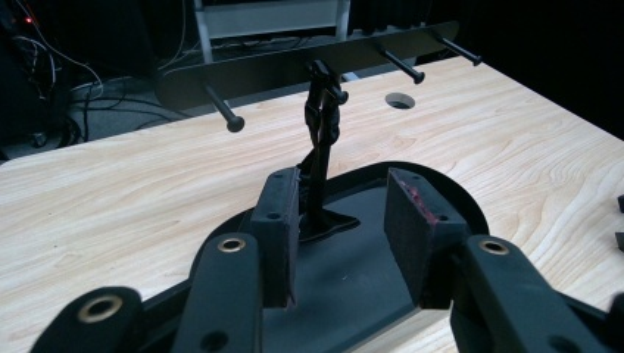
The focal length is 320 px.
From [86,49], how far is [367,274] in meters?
1.814

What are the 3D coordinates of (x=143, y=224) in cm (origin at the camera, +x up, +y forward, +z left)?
(-5.0, 33.3, 17.7)

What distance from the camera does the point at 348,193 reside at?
0.371 m

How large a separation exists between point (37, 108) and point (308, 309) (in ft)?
4.874

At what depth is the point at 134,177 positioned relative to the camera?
1.236ft

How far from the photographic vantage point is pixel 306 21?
165.8 cm

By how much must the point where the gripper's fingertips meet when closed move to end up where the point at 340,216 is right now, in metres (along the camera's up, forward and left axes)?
(-0.023, 0.132, -0.012)

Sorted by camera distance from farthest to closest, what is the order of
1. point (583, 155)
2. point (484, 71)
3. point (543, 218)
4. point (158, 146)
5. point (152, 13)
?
point (152, 13), point (484, 71), point (583, 155), point (158, 146), point (543, 218)

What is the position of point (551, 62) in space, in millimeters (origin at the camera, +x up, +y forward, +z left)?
(365, 1011, -762)

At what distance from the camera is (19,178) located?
0.366m

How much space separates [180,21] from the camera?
1738 mm

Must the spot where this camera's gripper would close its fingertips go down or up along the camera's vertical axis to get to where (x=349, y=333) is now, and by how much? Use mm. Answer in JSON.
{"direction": "down", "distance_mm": 124}

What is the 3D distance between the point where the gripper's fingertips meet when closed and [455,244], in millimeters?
47

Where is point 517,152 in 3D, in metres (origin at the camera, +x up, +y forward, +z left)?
(0.035, 0.447, -0.288)

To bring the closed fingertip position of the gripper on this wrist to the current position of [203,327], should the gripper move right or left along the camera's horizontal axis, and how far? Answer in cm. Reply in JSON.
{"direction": "left", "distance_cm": 2.6}

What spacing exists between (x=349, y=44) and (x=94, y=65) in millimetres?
1831

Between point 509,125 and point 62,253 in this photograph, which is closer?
point 62,253

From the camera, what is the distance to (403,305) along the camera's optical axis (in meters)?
0.286

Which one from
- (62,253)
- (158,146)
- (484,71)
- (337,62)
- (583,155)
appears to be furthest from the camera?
(484,71)

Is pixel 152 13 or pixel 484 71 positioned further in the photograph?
pixel 152 13

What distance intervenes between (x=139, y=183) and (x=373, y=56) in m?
0.298

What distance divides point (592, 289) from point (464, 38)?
1.273 metres

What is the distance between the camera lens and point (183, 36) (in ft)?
5.819

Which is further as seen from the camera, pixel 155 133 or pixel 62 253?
pixel 155 133

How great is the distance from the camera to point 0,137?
3.969 ft

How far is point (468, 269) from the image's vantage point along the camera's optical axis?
0.217 ft

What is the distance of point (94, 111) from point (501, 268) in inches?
71.04
